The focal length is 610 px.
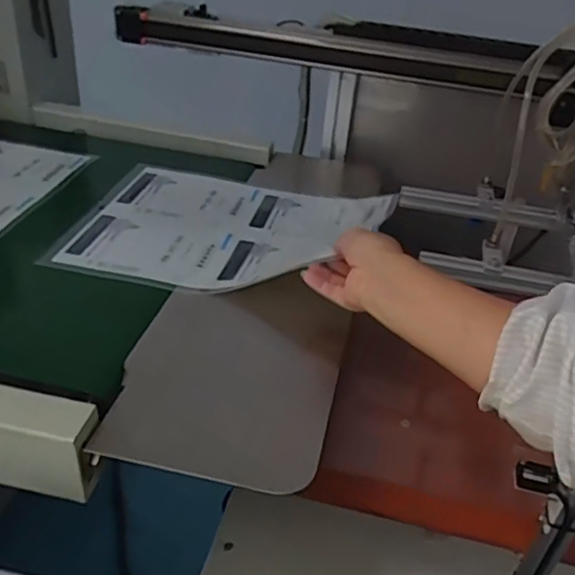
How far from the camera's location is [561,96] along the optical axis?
0.837m

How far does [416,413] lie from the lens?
0.950m

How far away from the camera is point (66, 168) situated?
0.912 metres

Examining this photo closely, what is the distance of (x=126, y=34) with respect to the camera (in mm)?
976

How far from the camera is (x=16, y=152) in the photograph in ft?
3.092

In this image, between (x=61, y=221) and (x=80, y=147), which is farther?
(x=61, y=221)

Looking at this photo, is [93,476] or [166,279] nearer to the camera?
[93,476]

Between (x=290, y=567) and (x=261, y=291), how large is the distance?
0.339 metres

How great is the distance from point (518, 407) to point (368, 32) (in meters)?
0.710

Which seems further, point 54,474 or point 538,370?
point 54,474

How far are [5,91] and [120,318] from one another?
23.85 inches

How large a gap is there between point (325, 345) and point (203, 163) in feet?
1.523

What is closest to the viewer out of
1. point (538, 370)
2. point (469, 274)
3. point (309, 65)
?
point (538, 370)

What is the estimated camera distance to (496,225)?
0.754 meters

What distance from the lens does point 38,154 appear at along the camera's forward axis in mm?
942

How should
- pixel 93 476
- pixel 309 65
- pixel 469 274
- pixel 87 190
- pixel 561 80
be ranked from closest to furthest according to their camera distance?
pixel 93 476
pixel 469 274
pixel 561 80
pixel 309 65
pixel 87 190

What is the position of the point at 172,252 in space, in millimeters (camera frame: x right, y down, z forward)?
(-138, -41, 731)

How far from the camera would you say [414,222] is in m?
0.772

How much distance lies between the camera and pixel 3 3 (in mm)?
969

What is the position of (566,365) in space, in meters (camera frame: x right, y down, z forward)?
(0.180, 0.050, 0.392)

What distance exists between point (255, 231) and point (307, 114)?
0.350 m

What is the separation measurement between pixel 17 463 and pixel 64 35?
88.9 cm

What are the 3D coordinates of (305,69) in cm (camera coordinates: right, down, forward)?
(2.8, -34.0, 95.0)
